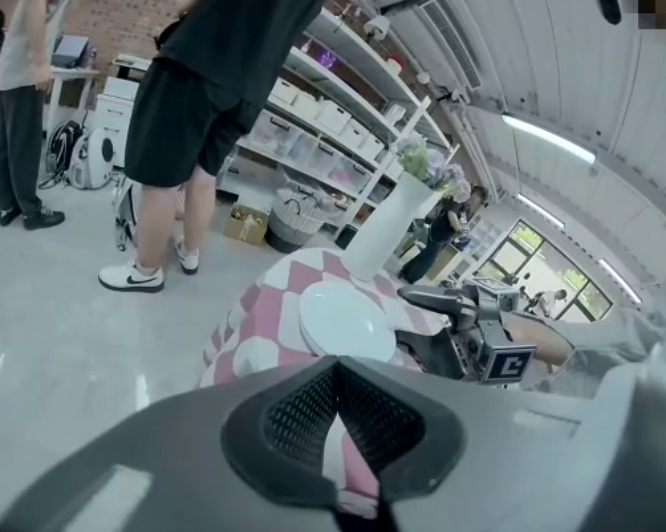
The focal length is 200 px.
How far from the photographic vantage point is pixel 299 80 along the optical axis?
1567 mm

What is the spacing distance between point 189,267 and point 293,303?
94.6cm

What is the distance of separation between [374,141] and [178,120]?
6.437 feet

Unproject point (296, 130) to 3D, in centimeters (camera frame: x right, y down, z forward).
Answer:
(-29.7, -109.9, 143.2)

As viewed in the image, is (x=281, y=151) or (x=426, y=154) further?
(x=281, y=151)

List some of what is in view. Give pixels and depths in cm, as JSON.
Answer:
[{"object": "plate", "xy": [345, 320], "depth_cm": 28.9}]

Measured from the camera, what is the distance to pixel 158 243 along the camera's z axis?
2.063 ft

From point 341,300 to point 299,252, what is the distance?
0.132 m

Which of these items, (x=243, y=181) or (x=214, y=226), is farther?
(x=243, y=181)

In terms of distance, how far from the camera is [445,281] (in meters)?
3.566

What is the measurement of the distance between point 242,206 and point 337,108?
117.4 centimetres

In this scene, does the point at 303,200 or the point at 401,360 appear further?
the point at 303,200

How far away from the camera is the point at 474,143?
9.213ft

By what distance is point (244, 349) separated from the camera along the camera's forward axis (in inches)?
8.17

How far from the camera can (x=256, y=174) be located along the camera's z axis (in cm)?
213.2

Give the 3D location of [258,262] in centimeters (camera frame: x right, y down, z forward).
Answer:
(-52.0, -2.7, 134.4)

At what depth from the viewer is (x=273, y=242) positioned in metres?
1.506

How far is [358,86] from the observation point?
186.2cm
